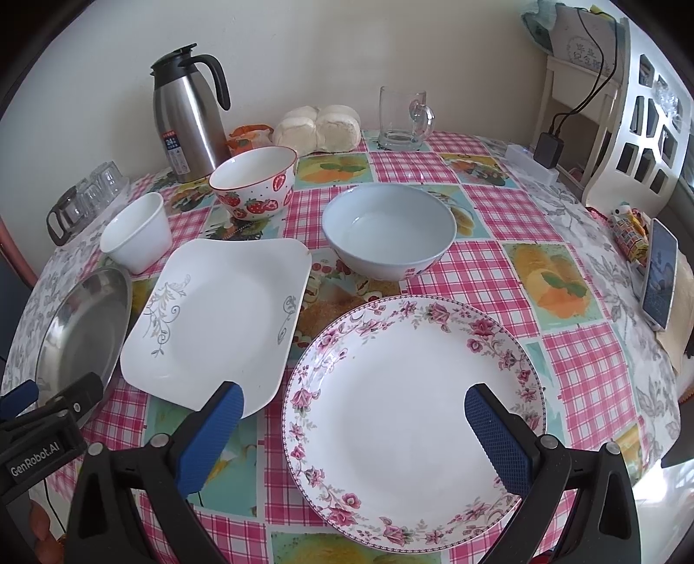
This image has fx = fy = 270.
How far from the camera would you say the floral round plate near (412, 408) is? Round it.

Looks like 17 cm.

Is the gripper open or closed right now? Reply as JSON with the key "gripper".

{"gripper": "open"}

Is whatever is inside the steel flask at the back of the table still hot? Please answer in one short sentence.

I can't tell from the photo whether the flask's contents are hot.

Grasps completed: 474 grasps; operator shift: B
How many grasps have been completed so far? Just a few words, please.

474 grasps

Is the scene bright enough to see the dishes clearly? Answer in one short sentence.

Yes, the scene is well lit and the dishes are clearly visible.

Would you say the point at (308, 77) is behind the pale blue bowl near (388, 228), depth-wise, from the camera's view? Return a boolean.

True

